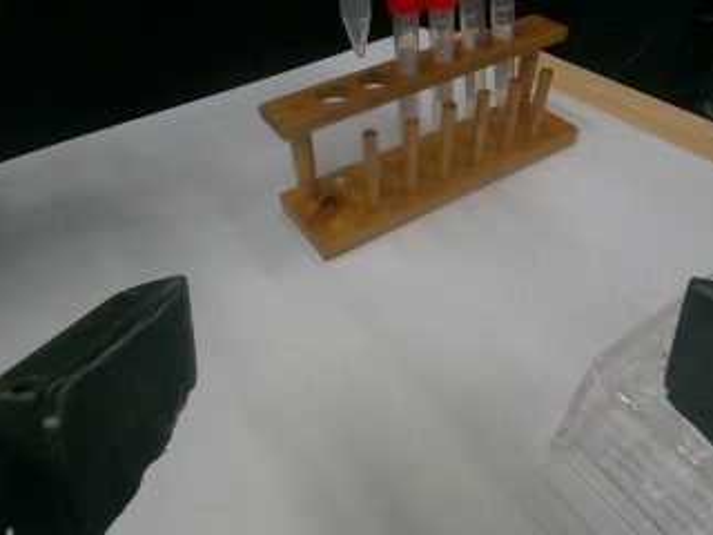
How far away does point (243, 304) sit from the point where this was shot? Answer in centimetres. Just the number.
30.1
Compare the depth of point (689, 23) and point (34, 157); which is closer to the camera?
point (34, 157)
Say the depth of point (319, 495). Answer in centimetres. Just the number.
21.9
